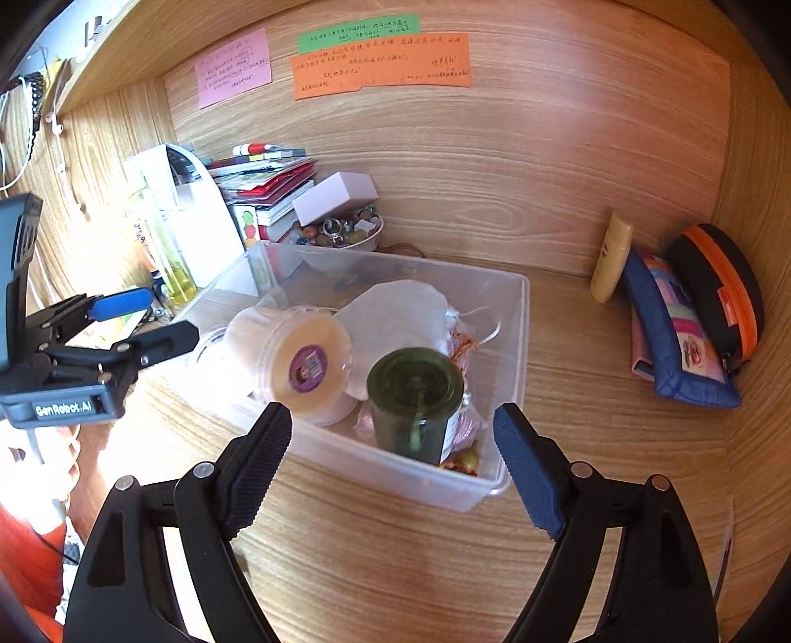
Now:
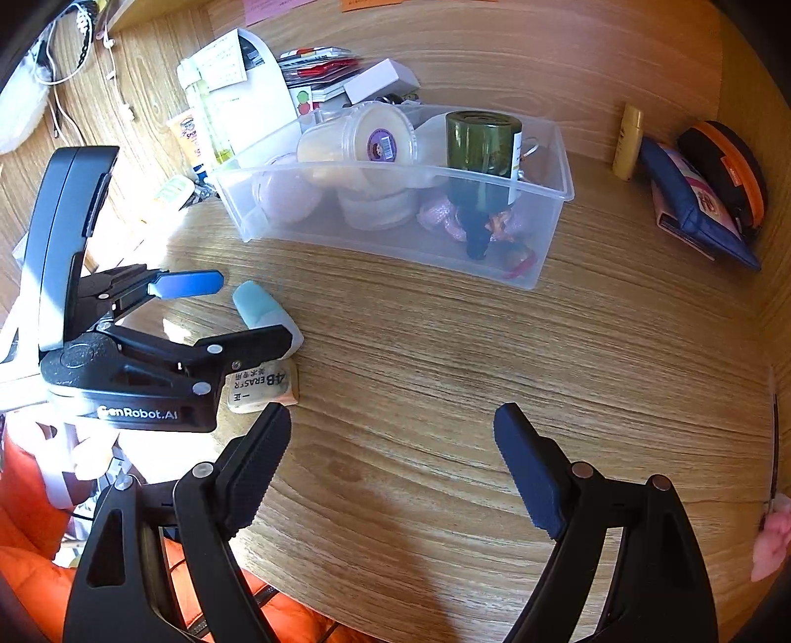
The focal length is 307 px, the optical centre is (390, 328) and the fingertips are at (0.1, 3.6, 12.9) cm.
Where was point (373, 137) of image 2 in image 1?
[296, 360]
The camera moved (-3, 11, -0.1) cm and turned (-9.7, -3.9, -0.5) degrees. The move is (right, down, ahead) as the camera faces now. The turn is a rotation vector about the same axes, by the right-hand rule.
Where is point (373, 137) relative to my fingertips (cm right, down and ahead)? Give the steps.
Match in image 1: (296, 360)
Lens distortion: too large to triangulate
Estimated depth ≈ 16.5 cm
Right of the camera ≈ -1.1 cm
Down from the camera ≈ -12.0 cm
Offset = (right, down, depth) − fingertips = (-1.1, -12.0, 16.5) − (0.1, 3.6, 12.9) = (-1.2, -15.6, 3.6) cm
Would closing now pinch that exact spot? no
